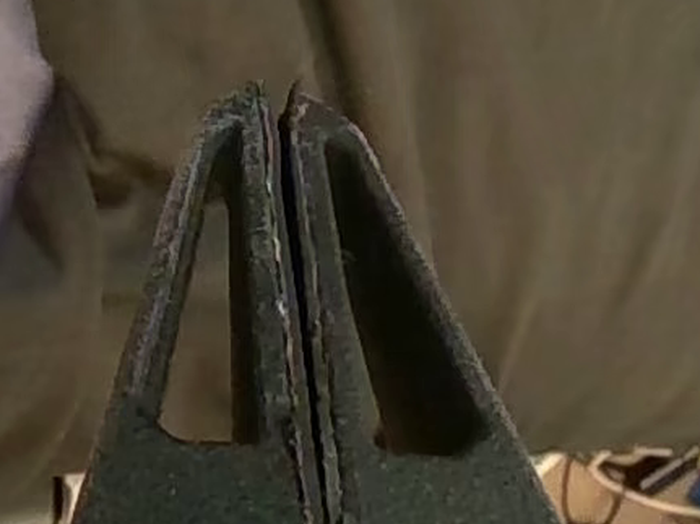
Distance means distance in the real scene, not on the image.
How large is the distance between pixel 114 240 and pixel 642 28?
6.23 inches

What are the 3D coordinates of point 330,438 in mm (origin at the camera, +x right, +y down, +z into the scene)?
(-2, 14, 87)

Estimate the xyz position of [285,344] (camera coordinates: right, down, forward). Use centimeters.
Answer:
(-0.6, 0.7, 9.2)

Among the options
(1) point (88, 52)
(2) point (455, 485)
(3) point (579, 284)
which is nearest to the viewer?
(2) point (455, 485)

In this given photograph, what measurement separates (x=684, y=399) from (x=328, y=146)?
12.48 inches

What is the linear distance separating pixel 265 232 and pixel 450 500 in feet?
0.101

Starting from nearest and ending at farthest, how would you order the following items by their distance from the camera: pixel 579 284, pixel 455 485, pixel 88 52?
pixel 455 485 < pixel 88 52 < pixel 579 284

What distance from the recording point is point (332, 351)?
9.2cm

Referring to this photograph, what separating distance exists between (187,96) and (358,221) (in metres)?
0.105

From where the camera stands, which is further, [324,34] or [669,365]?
[669,365]

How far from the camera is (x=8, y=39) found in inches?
7.62

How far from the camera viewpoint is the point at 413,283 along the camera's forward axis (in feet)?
0.327

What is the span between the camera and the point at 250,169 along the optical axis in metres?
0.106

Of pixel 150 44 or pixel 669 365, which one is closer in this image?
pixel 150 44

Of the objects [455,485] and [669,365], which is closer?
[455,485]

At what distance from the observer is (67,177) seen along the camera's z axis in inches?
8.12

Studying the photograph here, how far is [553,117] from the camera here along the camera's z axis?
28.6cm

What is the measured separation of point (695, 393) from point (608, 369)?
0.053 metres

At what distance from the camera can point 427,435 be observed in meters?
0.094

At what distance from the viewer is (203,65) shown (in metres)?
0.200

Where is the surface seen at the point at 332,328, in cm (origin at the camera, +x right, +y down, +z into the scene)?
(-0.2, 0.6, 9.4)

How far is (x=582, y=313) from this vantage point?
33.8cm

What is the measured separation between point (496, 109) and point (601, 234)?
67 millimetres
